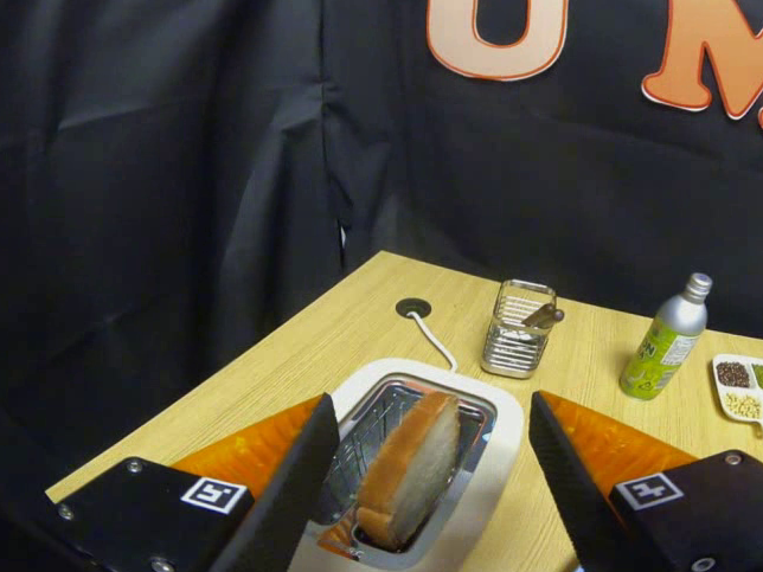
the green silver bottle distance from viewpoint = 34.5 centimetres
